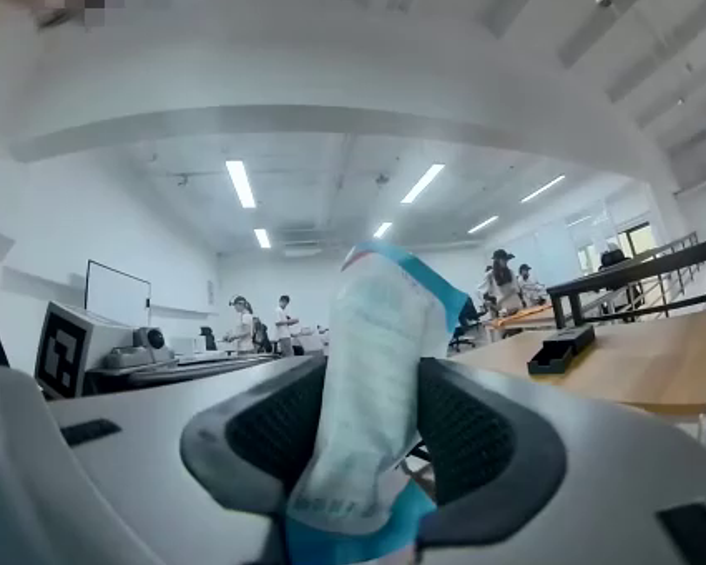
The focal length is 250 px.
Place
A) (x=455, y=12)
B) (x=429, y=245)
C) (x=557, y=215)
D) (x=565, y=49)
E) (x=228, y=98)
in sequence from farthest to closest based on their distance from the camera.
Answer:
(x=429, y=245) → (x=557, y=215) → (x=565, y=49) → (x=455, y=12) → (x=228, y=98)

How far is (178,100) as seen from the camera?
99.7 cm

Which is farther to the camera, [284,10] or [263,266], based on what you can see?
[263,266]

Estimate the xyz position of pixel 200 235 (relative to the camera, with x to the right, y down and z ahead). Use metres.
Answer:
(-3.671, -1.017, 5.517)

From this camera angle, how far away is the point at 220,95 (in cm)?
104.5

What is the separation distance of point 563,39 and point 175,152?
17.871 feet

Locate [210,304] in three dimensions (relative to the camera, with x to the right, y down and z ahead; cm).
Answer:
(-350.4, 63.0, 589.7)

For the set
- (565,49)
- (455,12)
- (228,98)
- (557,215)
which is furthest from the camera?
(557,215)

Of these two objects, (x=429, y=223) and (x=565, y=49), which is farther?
(x=429, y=223)

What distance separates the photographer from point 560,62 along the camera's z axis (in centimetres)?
191.1

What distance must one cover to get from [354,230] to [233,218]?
10.457 feet

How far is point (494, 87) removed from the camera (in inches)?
59.17

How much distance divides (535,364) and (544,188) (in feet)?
17.727

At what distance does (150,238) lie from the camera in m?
3.574

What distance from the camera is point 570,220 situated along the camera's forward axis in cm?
461.8

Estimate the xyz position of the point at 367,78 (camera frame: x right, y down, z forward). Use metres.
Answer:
(0.069, -1.245, 1.234)

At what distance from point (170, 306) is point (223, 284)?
2.391 metres

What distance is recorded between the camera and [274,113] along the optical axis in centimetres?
116.2

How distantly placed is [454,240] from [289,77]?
22.053 feet

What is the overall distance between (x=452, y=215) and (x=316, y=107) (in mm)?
6521

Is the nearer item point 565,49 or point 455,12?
point 455,12

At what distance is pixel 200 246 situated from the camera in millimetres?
5517

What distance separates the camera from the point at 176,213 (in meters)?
4.423
